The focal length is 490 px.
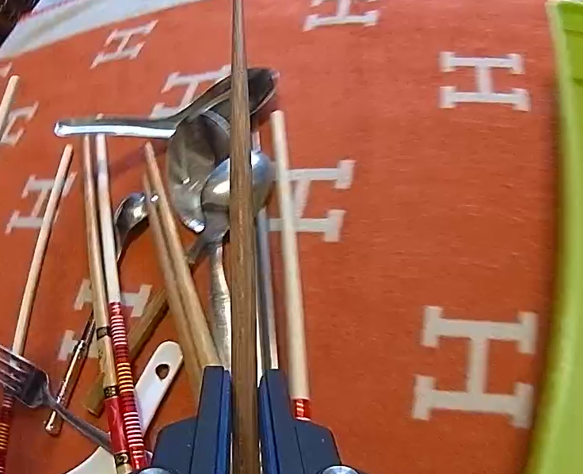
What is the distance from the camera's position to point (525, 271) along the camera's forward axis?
7.21 inches

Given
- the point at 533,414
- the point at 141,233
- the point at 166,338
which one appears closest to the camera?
the point at 533,414

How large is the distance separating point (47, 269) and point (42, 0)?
40.5cm

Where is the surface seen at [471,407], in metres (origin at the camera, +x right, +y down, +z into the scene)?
(0.068, 0.062, 0.165)

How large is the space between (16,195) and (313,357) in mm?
236

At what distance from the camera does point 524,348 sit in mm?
169

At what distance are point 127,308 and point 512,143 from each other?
0.665 feet

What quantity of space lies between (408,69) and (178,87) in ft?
0.469

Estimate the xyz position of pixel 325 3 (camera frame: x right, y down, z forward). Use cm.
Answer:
(2.6, -15.6, 29.9)

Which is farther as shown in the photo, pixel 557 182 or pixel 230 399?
pixel 557 182

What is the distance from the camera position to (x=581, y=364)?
157mm

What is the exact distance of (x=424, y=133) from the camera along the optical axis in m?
0.228

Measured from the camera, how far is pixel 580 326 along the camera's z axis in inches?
6.43

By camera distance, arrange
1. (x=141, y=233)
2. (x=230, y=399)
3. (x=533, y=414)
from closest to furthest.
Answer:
(x=230, y=399) < (x=533, y=414) < (x=141, y=233)

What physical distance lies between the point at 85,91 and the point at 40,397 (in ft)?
0.743

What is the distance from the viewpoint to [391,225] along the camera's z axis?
0.210m

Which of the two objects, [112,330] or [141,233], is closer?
[112,330]

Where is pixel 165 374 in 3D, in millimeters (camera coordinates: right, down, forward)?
(-55, 60, 202)

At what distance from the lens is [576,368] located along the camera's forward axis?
0.513 ft

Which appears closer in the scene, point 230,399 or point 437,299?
point 230,399

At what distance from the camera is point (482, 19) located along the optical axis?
0.257 m

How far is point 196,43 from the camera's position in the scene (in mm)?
314

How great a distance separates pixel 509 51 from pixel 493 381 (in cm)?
17.9
